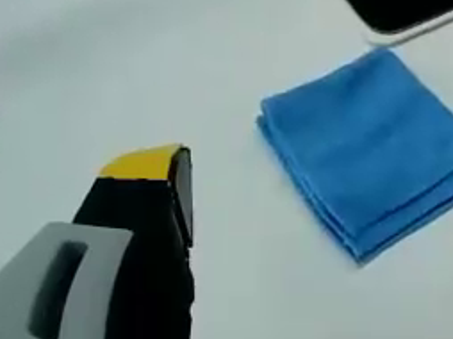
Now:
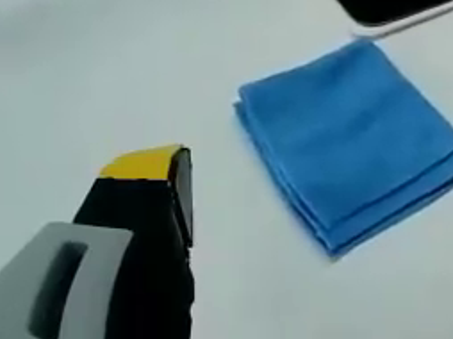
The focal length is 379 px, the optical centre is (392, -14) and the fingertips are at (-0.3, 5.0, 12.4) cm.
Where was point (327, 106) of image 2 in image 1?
[347, 117]
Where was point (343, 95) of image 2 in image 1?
[363, 105]
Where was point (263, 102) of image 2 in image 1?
[285, 115]
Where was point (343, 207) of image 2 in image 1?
[367, 215]
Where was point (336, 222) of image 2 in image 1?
[361, 229]
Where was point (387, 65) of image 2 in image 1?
[405, 72]
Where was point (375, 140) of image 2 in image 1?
[395, 148]
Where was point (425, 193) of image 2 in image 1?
[446, 199]
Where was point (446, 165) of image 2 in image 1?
out of view
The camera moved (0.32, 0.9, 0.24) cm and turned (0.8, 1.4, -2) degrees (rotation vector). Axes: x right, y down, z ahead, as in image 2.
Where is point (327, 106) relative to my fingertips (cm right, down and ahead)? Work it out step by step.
In image 1: (347, 117)
Lens distortion: small
With the camera's turn undone = (347, 117) rotated by (-0.8, -1.4, 2) degrees = (333, 122)
Parallax in y = 122 - 106 = 16 px
Pixels from centre = 122 - (-14) = 136 px
Depth = (focal length * move down - pixels from centre * move ahead) / parallax = (379 * 0.9 - 136 * 0.24) / 16 = (341.1 - 32.64) / 16 = 308.46 / 16 = 19.3 cm
Right of the camera: about -3.5 cm
Down from the camera: about 6.4 cm
From the fingertips = (right, down, depth) - fingertips = (-3.5, 6.4, 19.3) - (-0.3, 5.0, 12.4) = (-3.2, 1.4, 6.9) cm
Is that point where the fingertips would close? no
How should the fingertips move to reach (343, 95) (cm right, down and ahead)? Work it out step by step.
In image 1: (363, 105)
Lens distortion: small
With the camera's turn undone = (363, 105) rotated by (-0.8, -1.4, 2) degrees = (349, 110)
Parallax in y = 110 - 95 = 15 px
Pixels from centre = 110 - (-14) = 124 px
Depth = (focal length * move down - pixels from centre * move ahead) / parallax = (379 * 0.9 - 124 * 0.24) / 15 = (341.1 - 29.76) / 15 = 311.34 / 15 = 20.8 cm
Right of the camera: about -2.8 cm
Down from the camera: about 6.2 cm
From the fingertips = (right, down, depth) - fingertips = (-2.8, 6.2, 20.8) - (-0.3, 5.0, 12.4) = (-2.5, 1.2, 8.4) cm
Is that point where the fingertips would close? no
